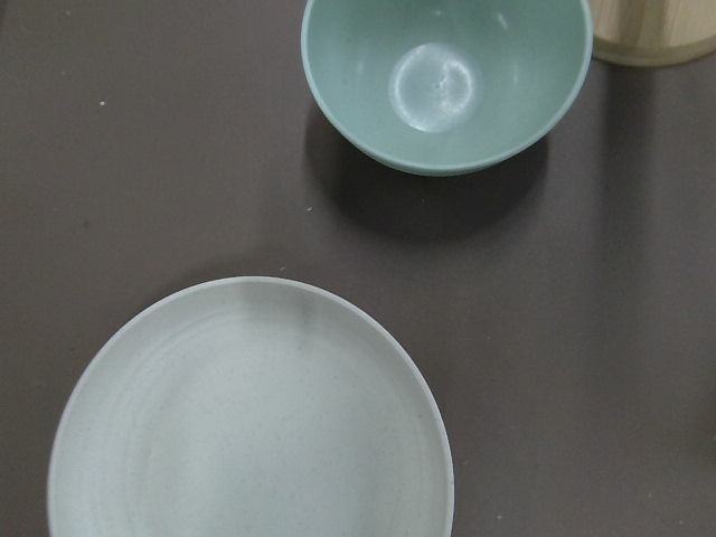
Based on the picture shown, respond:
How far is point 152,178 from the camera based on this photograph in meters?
0.30

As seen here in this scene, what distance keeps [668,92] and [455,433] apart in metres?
0.22

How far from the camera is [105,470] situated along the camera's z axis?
0.27 meters

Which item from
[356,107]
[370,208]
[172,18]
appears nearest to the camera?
[356,107]

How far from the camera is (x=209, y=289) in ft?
0.87

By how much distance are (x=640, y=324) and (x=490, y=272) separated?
8.1 cm

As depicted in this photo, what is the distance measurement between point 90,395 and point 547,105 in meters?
0.27

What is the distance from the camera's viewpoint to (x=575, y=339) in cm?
27.0

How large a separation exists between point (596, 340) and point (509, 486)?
0.09m

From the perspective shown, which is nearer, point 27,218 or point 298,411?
point 298,411

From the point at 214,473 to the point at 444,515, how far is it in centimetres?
12.1

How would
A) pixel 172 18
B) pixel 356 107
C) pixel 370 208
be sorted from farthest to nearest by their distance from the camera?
pixel 172 18
pixel 370 208
pixel 356 107

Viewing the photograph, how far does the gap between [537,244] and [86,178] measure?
0.861 feet

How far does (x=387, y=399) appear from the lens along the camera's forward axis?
0.880ft

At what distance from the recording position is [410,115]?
0.29m

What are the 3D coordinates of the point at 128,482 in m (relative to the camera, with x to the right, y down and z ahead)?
(-0.121, 0.113, 0.271)

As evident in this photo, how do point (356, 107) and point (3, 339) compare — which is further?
point (3, 339)

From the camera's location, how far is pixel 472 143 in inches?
10.61

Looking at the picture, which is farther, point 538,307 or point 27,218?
point 27,218

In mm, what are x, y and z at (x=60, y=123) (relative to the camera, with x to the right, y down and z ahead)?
(-181, -87, 313)

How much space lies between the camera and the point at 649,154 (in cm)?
28.0

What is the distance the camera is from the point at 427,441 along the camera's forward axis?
10.11 inches

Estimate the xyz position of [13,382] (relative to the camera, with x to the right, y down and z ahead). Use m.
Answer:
(-0.197, 0.066, 0.294)
